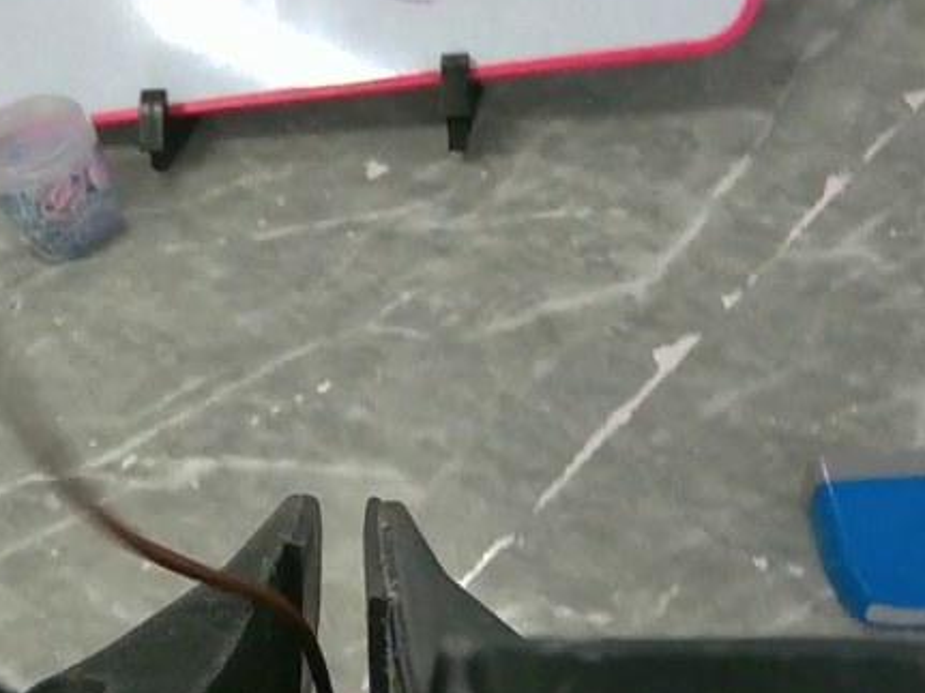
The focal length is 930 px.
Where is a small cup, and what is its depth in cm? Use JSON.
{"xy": [35, 159], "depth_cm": 41.7}
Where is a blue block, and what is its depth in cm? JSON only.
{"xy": [893, 518], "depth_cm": 27.9}
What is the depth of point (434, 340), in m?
0.381
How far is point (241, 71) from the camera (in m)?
0.458
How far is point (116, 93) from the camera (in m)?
0.475
